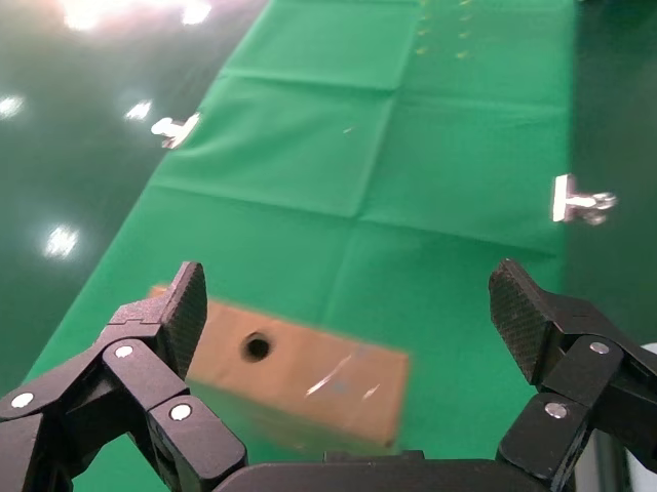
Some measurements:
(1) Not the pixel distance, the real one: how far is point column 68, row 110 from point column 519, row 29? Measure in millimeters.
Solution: 839 mm.
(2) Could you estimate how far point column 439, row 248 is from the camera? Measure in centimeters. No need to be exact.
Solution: 59 cm.
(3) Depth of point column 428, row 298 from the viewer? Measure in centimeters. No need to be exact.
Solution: 55 cm.
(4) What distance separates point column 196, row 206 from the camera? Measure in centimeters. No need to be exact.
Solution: 64 cm.
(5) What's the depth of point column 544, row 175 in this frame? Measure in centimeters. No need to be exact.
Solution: 65 cm.
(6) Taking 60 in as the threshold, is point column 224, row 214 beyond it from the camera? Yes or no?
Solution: No.
